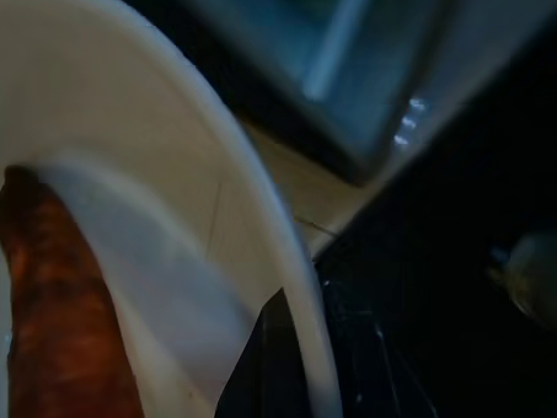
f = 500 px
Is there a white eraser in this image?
no
Give the depth of the spot at 167,240 relative to the camera. Give it in mm.
about 129 millimeters
Give a pixel on an orange carrot, and its distance along the optical axis in mm.
67,354, 114 millimeters
Need depth of the spot at 121,316 from the camera. Give it in mm.
about 139 millimeters
